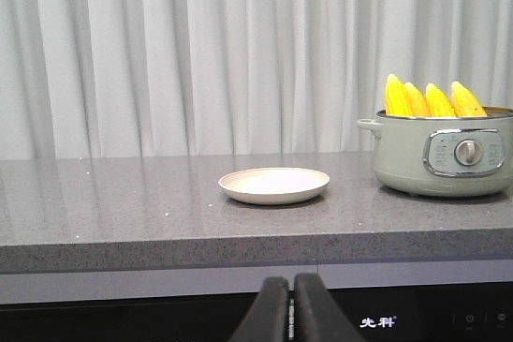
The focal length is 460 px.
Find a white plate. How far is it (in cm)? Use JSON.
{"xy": [263, 185], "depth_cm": 90.4}
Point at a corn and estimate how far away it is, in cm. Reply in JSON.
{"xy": [466, 106], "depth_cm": 84.5}
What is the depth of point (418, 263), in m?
0.664
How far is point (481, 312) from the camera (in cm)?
66.9
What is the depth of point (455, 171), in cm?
74.3
